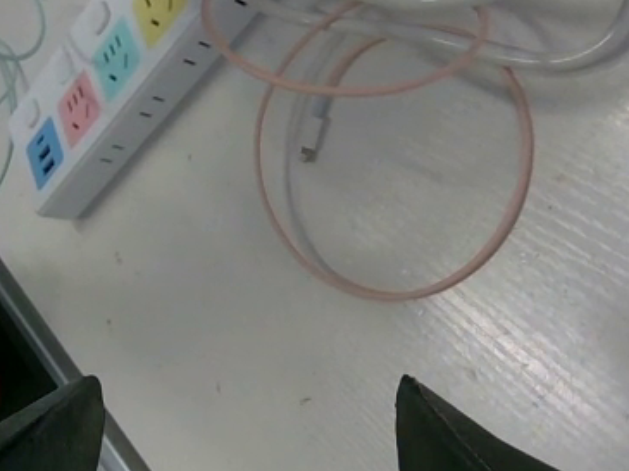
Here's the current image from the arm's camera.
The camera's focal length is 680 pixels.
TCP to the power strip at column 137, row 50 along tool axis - 0.249 m.
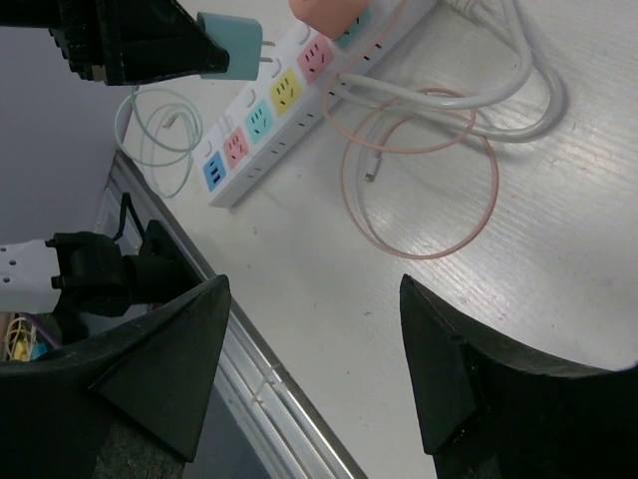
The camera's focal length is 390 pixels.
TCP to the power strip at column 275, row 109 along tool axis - 0.245 m.
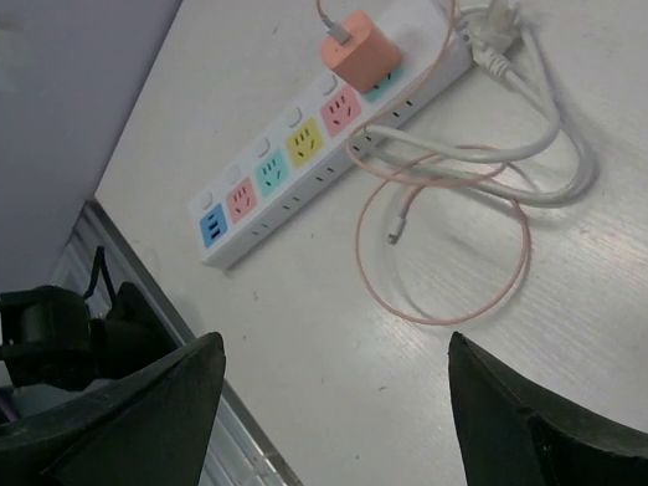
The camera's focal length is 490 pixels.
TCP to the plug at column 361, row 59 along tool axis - 0.266 m.
